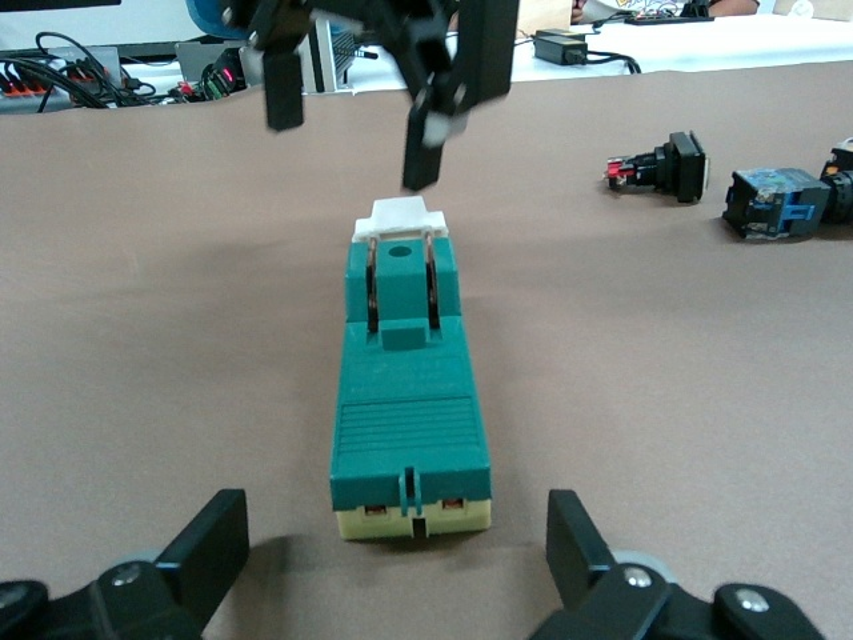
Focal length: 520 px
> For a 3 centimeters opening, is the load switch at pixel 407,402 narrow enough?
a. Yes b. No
b. No
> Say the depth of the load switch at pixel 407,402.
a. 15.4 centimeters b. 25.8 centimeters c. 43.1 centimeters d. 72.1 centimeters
a. 15.4 centimeters
